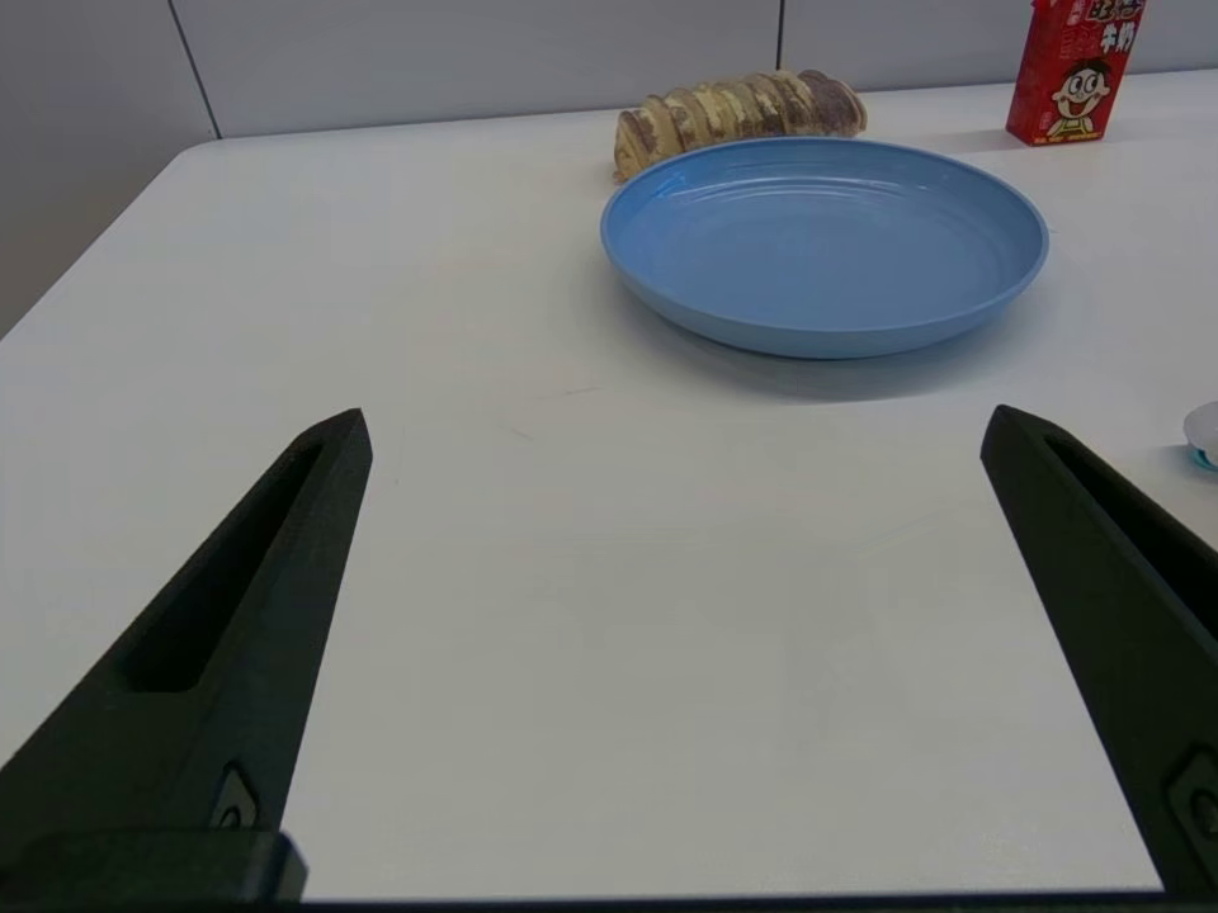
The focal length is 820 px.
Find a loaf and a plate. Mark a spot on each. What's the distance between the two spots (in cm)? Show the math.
Loaf: at (740, 112), depth ≈ 46.3 cm
Plate: at (690, 321), depth ≈ 32.8 cm
Difference in the image plane ≈ 14.8 cm
Depth difference = 46.3 − 32.8 = 13.5 cm
Distance = √(difference in the image plane² + depth difference²) = √(14.8² + 13.5²) = 20.0 cm
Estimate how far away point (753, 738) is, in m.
0.210
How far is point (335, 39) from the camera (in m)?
0.551
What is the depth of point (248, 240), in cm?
45.6
